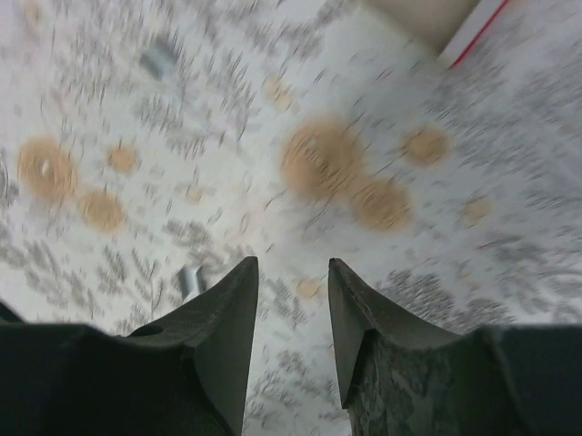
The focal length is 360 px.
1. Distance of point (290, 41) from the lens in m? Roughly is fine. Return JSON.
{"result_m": 0.18}
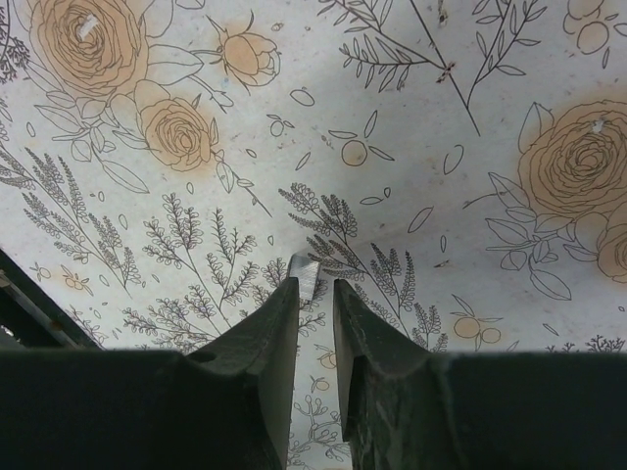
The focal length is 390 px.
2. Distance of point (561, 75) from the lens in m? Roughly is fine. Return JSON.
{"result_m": 0.11}
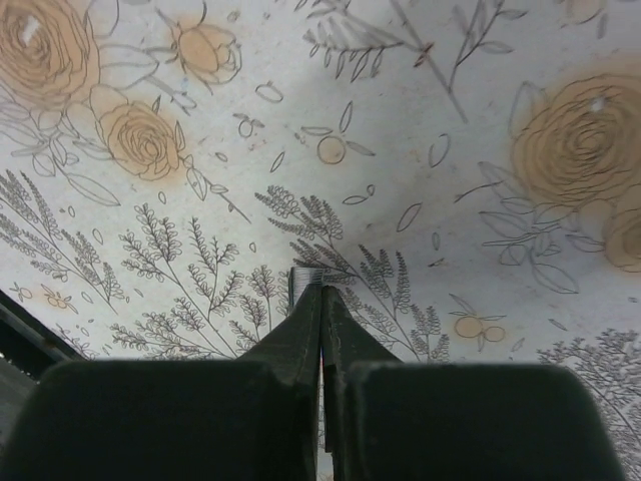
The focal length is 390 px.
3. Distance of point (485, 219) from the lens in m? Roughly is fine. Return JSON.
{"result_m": 0.13}
